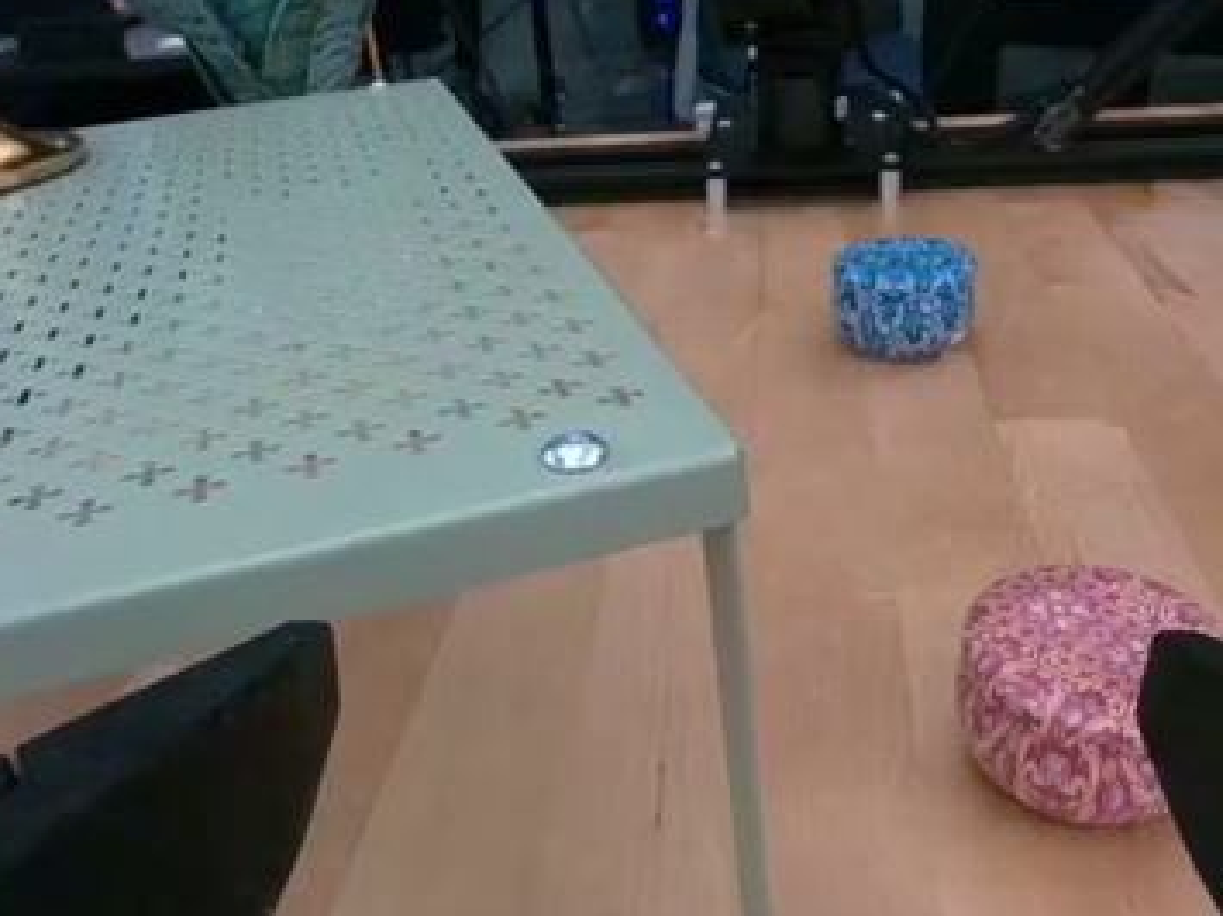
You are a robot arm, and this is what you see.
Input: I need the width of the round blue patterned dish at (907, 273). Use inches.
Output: 2.3
